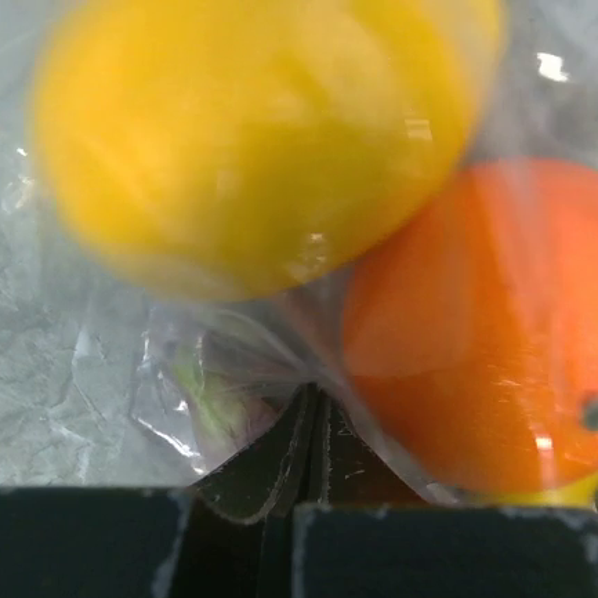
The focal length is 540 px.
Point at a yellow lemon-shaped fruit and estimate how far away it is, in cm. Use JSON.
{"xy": [231, 145], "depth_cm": 11.7}
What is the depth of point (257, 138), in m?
0.116
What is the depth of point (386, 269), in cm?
12.1
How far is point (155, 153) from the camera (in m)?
0.120
